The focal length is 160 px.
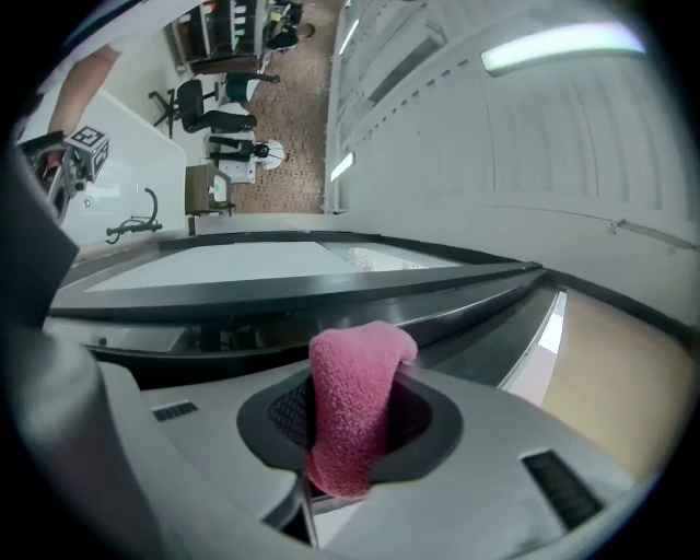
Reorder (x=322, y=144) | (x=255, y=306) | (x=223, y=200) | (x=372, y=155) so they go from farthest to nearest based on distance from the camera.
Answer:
(x=322, y=144)
(x=372, y=155)
(x=223, y=200)
(x=255, y=306)

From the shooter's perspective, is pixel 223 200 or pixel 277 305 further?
pixel 223 200

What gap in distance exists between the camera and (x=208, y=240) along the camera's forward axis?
4.274 feet

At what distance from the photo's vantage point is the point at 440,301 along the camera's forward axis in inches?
7.19

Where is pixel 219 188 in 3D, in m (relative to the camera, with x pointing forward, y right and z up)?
(1.416, -1.447, 0.926)

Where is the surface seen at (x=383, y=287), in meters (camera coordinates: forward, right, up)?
(0.173, 0.034, -0.015)

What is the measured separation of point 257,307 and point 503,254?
3.793 feet

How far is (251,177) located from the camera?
2743 mm

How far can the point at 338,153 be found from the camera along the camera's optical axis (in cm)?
305.7

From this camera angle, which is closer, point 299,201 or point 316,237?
point 316,237

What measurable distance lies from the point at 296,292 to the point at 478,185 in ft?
4.618

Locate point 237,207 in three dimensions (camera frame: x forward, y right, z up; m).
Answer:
(2.979, -2.401, 1.395)

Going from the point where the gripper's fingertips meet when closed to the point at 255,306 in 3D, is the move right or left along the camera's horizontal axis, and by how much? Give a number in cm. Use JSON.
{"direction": "left", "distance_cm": 7.4}

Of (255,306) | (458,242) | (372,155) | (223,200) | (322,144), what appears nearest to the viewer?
(255,306)

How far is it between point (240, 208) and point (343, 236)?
2.767m

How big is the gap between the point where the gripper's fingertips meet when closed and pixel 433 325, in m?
0.105

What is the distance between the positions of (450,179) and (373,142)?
169.6cm

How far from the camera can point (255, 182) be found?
9.735ft

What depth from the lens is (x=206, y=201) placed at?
1.186 meters

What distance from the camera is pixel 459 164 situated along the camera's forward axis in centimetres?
104.7

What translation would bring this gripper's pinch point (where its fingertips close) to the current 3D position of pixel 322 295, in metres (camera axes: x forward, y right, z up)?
(0.042, -0.020, 0.032)

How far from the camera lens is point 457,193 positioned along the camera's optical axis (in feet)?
3.613

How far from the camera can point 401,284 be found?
0.183 m

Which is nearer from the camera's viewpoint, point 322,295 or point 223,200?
point 322,295

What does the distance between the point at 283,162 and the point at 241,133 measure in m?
1.070

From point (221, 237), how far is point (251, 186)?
2344 mm

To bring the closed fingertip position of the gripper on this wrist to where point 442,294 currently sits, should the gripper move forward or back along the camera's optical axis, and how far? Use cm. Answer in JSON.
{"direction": "forward", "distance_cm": 9.2}
